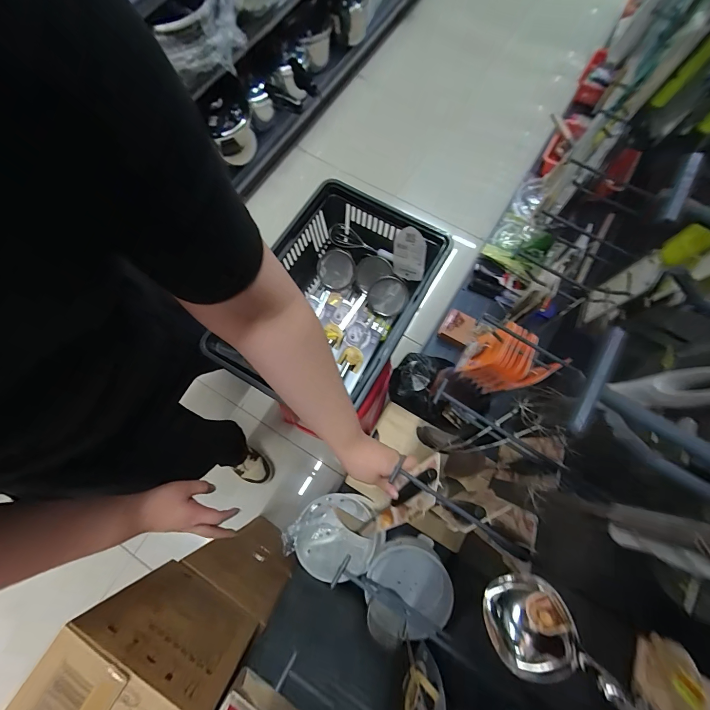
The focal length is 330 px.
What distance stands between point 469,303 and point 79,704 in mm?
1349

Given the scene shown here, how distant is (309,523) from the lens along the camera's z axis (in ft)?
2.939

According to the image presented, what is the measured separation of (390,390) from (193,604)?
0.747 m

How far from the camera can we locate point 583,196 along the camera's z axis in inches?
25.25

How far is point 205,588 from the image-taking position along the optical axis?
25.08 inches

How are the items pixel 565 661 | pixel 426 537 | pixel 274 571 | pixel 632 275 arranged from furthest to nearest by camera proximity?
pixel 426 537
pixel 274 571
pixel 632 275
pixel 565 661

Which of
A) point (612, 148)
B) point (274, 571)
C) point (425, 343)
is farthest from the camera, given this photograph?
point (425, 343)

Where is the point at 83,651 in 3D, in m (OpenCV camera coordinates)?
(-0.339, 0.369, 0.409)

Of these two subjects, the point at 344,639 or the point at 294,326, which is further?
the point at 344,639

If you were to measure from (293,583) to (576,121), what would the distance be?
2141 millimetres

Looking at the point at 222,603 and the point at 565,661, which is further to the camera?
the point at 222,603

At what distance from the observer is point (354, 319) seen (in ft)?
2.698

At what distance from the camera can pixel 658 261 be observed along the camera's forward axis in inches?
13.74

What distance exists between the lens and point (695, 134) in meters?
0.533

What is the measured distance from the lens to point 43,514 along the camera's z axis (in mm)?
380

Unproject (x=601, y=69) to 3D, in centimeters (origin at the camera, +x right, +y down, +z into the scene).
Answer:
(109.5, -126.6, 145.8)

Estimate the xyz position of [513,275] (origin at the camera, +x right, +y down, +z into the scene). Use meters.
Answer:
(0.613, -0.308, 1.268)

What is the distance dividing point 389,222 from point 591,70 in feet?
5.346

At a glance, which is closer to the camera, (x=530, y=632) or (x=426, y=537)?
(x=530, y=632)

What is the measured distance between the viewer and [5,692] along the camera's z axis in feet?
3.662

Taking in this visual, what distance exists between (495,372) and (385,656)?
596 mm

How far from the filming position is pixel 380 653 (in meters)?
0.645

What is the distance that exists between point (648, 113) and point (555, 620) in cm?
75.6
